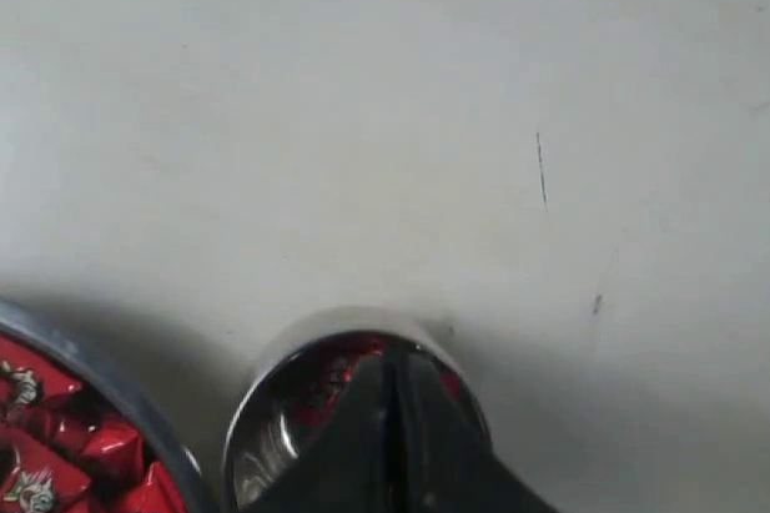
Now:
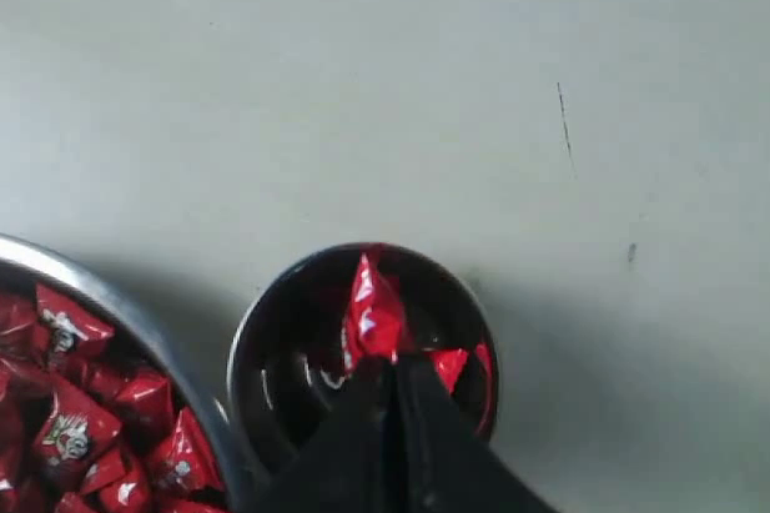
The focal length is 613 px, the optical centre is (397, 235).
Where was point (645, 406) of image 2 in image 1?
[603, 451]
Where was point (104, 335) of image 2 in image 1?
[71, 388]
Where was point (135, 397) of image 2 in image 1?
[103, 450]
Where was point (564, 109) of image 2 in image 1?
[542, 160]
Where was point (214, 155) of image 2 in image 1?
[186, 190]
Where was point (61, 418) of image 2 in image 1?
[24, 475]
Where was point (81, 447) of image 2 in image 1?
[47, 503]
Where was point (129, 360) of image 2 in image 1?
[95, 408]
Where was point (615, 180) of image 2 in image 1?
[586, 233]
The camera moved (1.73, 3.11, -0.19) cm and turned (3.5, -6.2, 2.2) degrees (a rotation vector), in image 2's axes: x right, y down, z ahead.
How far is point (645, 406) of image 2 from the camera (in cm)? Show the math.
Same point in image 1: (603, 451)
Lens distortion: small
Corrected for the turn = (603, 451) rotated by (-3.5, 6.2, -2.2) degrees = (696, 495)
Disparity in y = 495 − 406 = 89 px
Pixels from centre = 495 − 235 = 260 px
Depth = (focal length × move down − pixels from centre × move ahead) / disparity = (613 × 3.11 − 260 × (-0.19)) / 89 = (1906.43 − (-49.4)) / 89 = 1955.83 / 89 = 22.0 cm
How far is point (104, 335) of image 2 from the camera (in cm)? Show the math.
Same point in image 1: (71, 388)
Lens distortion: small
Corrected for the turn = (71, 388) rotated by (-3.5, 6.2, -2.2) degrees = (153, 431)
Disparity in y = 431 − 335 = 96 px
Pixels from centre = 431 − 235 = 196 px
Depth = (focal length × move down − pixels from centre × move ahead) / disparity = (613 × 3.11 − 196 × (-0.19)) / 96 = (1906.43 − (-37.24)) / 96 = 1943.67 / 96 = 20.2 cm
